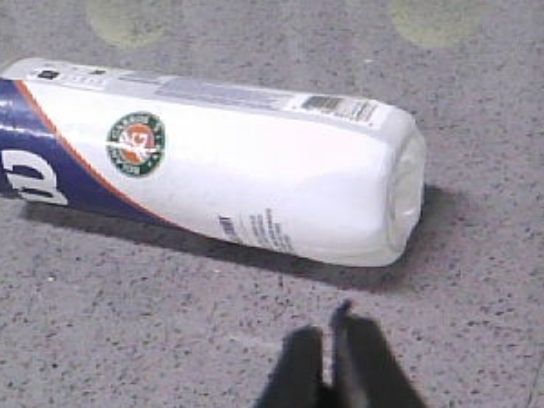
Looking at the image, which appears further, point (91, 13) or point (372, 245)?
point (91, 13)

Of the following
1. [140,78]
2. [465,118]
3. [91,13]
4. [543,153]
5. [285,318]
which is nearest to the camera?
[285,318]

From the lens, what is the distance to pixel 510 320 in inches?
14.52

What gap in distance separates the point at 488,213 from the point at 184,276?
0.15 metres

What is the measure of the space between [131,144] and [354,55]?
0.20 metres

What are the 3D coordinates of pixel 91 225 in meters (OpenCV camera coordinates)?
(-0.090, 0.011, 0.454)

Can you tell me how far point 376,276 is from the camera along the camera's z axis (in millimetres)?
398

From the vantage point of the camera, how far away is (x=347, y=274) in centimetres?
40.2

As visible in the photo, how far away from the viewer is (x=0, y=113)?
41.7 centimetres

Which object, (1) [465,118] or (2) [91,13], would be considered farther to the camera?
(2) [91,13]

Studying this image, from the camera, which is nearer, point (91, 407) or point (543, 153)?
point (91, 407)

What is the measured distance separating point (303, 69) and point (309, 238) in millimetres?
199

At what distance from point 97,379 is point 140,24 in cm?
31.2

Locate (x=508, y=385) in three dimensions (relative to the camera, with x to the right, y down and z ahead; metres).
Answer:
(0.091, 0.069, 0.344)

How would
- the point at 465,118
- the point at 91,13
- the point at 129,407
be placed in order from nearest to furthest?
the point at 129,407
the point at 465,118
the point at 91,13

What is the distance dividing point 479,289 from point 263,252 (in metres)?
0.10

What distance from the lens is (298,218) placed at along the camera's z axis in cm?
36.5

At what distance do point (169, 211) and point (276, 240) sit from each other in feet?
0.16

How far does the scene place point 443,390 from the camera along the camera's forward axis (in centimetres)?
34.7

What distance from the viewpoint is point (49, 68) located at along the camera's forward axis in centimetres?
43.5

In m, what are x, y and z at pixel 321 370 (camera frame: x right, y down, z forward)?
(0.006, 0.019, 0.102)

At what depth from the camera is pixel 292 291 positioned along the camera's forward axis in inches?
15.71

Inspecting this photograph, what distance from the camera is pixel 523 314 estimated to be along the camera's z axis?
0.37 m
